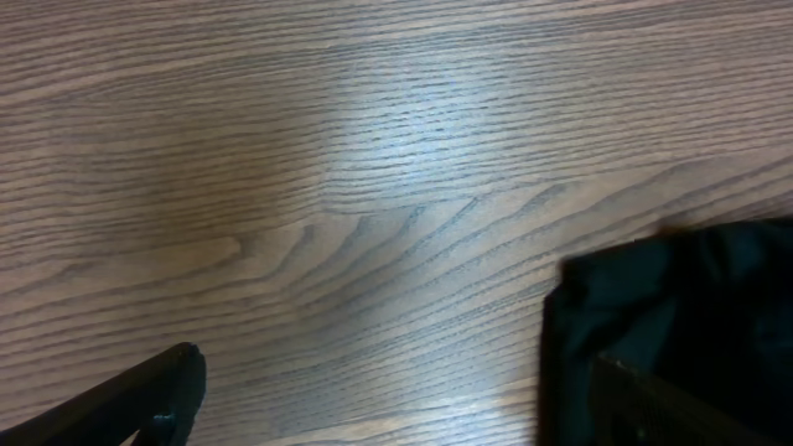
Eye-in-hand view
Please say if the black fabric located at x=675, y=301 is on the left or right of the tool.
Confirmed: right.
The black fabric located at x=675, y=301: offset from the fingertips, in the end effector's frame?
Move the gripper 175 mm right, 82 mm down and 133 mm forward.
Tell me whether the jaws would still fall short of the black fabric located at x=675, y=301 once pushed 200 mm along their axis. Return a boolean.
false
